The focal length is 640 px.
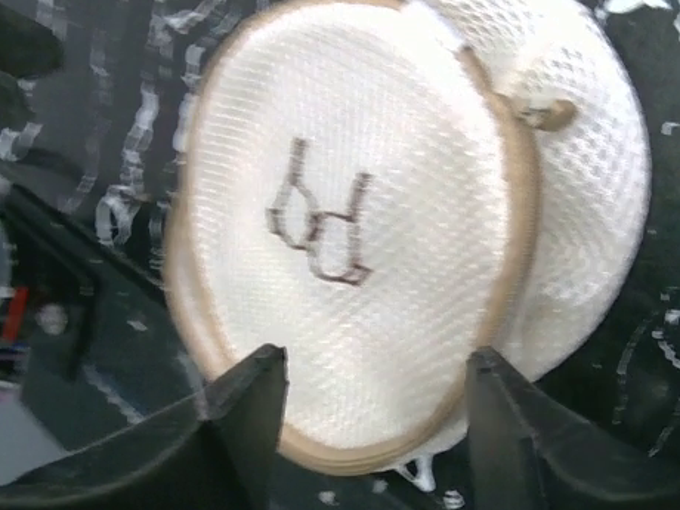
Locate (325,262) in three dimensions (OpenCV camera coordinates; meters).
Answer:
(-0.004, 0.003, 0.219)

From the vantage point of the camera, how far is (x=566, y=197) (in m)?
0.181

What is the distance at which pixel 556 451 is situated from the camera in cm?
7.9

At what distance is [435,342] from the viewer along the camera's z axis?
0.189 meters

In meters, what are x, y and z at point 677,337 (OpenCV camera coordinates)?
(0.104, 0.025, 0.186)

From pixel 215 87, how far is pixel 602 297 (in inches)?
6.31

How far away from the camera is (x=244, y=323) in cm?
25.4

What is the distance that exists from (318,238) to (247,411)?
114 mm

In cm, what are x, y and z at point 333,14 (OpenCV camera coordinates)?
(-0.2, -7.8, 21.3)

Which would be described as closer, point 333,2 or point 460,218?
point 460,218

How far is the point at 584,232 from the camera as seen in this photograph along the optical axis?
0.180m

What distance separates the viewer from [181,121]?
1.094 feet

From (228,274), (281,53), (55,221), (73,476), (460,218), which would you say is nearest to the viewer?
(73,476)

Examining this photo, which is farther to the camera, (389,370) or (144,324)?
(144,324)

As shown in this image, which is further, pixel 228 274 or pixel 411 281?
pixel 228 274

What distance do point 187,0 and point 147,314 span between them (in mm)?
162

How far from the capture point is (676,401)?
0.610 feet

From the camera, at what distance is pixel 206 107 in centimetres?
25.7

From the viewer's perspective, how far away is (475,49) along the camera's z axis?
190 mm

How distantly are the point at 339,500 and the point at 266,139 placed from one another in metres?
0.153

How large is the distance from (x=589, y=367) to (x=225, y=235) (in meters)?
0.145

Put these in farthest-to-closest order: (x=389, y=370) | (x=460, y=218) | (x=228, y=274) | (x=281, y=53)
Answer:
(x=228, y=274), (x=281, y=53), (x=389, y=370), (x=460, y=218)

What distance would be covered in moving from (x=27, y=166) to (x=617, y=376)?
0.379m
